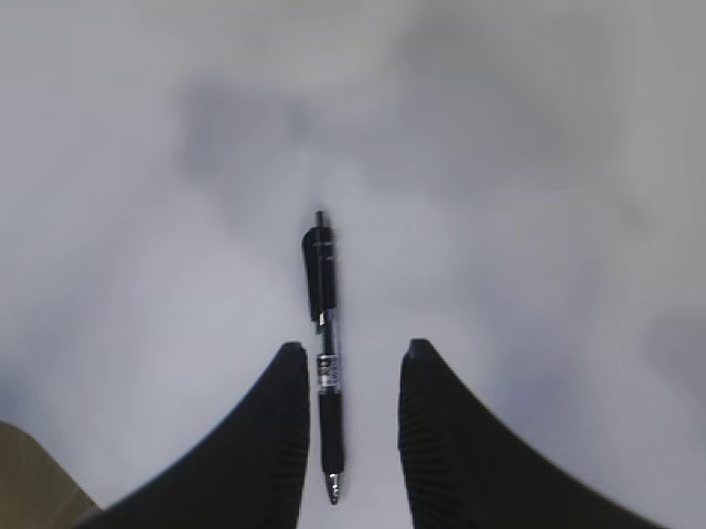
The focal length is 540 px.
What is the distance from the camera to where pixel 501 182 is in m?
0.27

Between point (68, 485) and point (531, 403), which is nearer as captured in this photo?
point (531, 403)

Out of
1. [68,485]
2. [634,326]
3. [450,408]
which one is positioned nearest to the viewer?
[450,408]

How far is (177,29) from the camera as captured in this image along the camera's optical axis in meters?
0.32

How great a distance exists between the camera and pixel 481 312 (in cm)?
26.8

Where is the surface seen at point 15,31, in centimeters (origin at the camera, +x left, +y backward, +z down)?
(21.4, -34.4, -13.4)

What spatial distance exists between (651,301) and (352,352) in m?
0.14

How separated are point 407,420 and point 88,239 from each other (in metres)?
0.27

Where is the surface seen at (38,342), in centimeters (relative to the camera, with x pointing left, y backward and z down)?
(18.7, -32.3, 5.8)

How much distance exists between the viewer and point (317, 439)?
0.28 metres

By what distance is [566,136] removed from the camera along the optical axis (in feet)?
0.87

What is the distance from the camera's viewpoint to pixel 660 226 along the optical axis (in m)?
0.25

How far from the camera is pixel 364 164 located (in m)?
0.29

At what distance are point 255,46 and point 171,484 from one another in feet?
0.92

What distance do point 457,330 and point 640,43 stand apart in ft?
0.54

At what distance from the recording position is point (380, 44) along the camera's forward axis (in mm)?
291

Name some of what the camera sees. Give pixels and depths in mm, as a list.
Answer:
- slim black click pen (322, 365): 272 mm

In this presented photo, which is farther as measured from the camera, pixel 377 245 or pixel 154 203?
pixel 154 203
